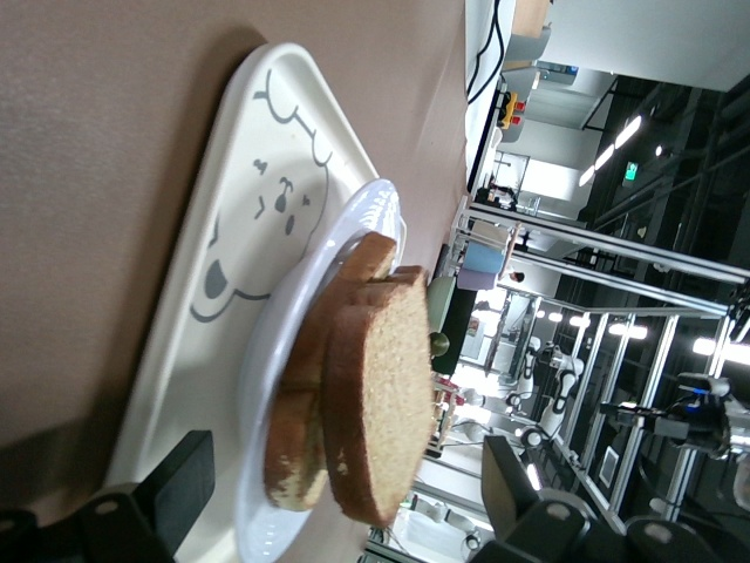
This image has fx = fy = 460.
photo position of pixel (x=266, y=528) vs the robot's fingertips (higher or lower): lower
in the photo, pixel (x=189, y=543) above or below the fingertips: below
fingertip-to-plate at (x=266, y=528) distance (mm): 96
